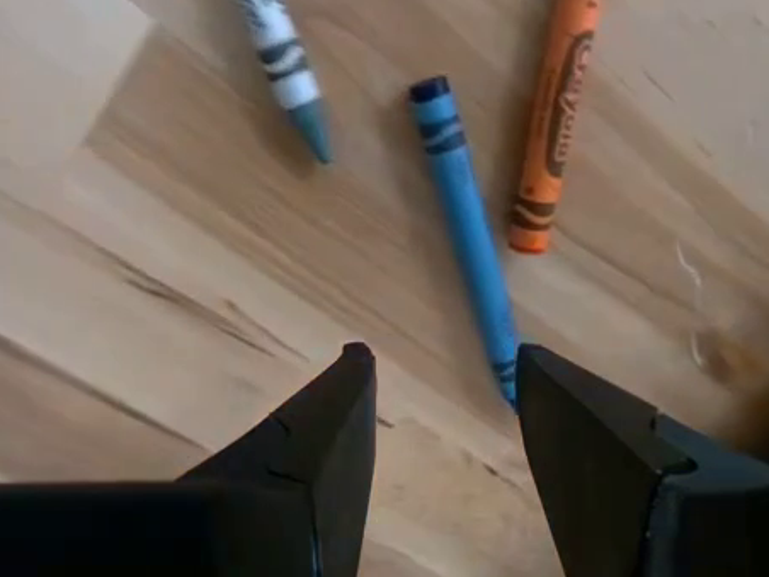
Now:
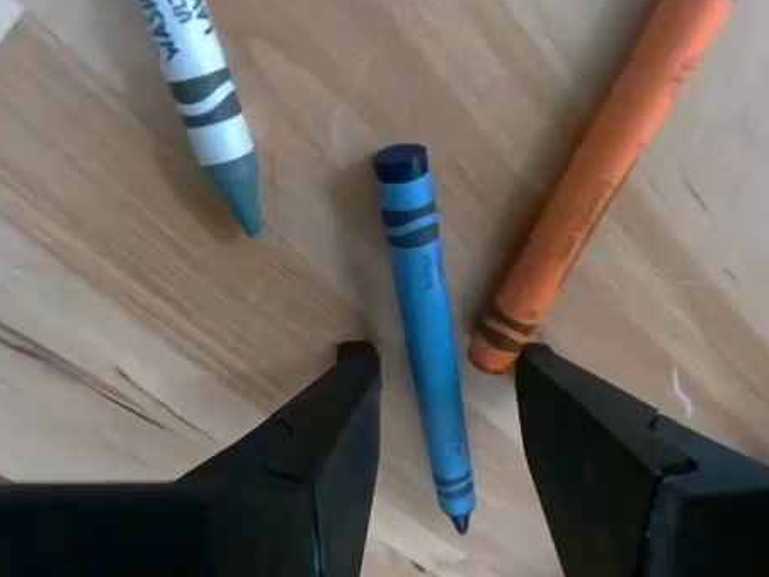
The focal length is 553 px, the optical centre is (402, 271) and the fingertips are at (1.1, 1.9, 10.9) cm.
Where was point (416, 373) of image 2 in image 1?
[462, 263]
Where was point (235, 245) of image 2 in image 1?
[310, 179]
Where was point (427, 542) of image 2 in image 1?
[495, 441]
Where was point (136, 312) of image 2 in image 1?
[238, 248]
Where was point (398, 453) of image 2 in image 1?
[454, 345]
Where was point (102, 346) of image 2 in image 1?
[216, 282]
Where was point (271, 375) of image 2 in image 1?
[347, 291]
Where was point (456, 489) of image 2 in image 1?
[511, 370]
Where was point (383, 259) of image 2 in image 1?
[423, 171]
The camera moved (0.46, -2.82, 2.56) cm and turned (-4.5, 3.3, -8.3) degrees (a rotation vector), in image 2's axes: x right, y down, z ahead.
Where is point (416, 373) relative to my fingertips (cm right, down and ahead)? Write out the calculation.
Same point in image 1: (462, 263)
Lens distortion: small
Without the rotation = (462, 263) rotated by (4.5, -3.3, 8.3) degrees = (434, 226)
Parallax in y = 226 - 373 = -147 px
Pixels from centre = 226 - 271 = -45 px
Depth = (focal length × move down - pixels from centre × move ahead) / parallax = (553 × (-2.82) - (-45) × 2.56) / (-147) = (-1559.46 - (-115.2)) / (-147) = -1444.26 / (-147) = 9.8 cm
Right of the camera = (x - centre x) × depth / focal length = (416 - 402) × 9.8 / 553 = 0.2 cm
Down from the camera = (y - centre y) × depth / focal length = (373 - 271) × 9.8 / 553 = 1.8 cm
Offset = (right, down, depth) - fingertips = (0.2, 1.8, 9.8) - (1.1, 1.9, 10.9) = (-0.9, -0.1, -1.1) cm
Would the fingertips close on that exact spot? yes
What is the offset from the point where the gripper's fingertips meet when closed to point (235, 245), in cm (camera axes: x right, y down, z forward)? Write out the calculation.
Same point in image 1: (310, 179)
Lens distortion: small
Without the rotation = (310, 179) rotated by (4.5, -3.3, 8.3) degrees = (293, 117)
Parallax in y = 117 - 245 = -128 px
Pixels from centre = 117 - 271 = -154 px
Depth = (focal length × move down - pixels from centre × move ahead) / parallax = (553 × (-2.82) - (-154) × 2.56) / (-128) = (-1559.46 - (-394.24)) / (-128) = -1165.22 / (-128) = 9.1 cm
Right of the camera = (x - centre x) × depth / focal length = (235 - 402) × 9.1 / 553 = -2.7 cm
Down from the camera = (y - centre y) × depth / focal length = (245 - 271) × 9.1 / 553 = -0.4 cm
Offset = (right, down, depth) - fingertips = (-2.7, -0.4, 9.1) - (1.1, 1.9, 10.9) = (-3.8, -2.3, -1.8) cm
Would the fingertips close on that exact spot? no
